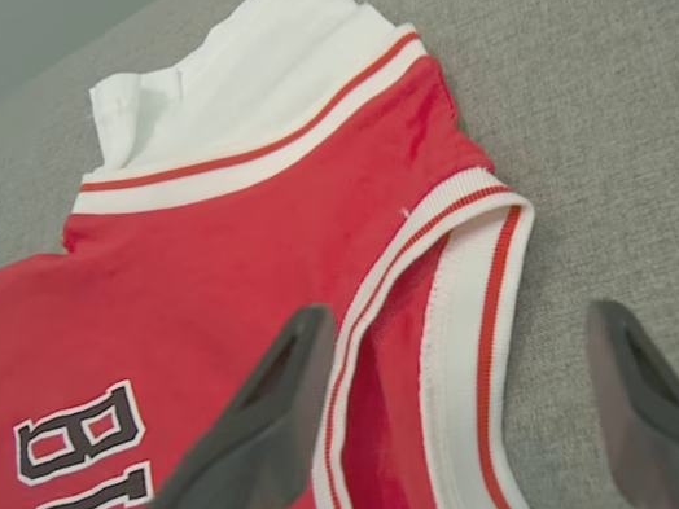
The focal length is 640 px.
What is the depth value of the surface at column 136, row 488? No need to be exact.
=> approx. 21cm
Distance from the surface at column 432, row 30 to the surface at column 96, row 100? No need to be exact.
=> approx. 15cm
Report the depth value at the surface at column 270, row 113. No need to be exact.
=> approx. 24cm
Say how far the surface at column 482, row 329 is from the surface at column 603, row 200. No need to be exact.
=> approx. 5cm
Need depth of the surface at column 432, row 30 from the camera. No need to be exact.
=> approx. 23cm
